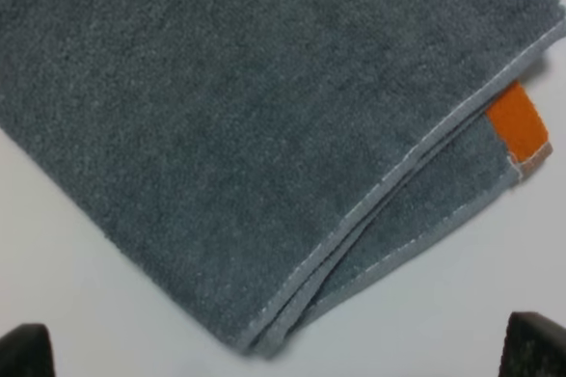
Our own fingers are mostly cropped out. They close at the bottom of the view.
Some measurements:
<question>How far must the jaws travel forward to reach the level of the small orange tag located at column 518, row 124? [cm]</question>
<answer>13.1cm</answer>
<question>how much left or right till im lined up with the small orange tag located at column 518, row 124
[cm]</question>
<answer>10.1cm to the right</answer>
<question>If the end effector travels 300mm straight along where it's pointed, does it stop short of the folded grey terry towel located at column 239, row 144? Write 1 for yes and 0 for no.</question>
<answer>0</answer>
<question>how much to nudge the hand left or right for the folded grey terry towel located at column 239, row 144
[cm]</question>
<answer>1.1cm to the left</answer>
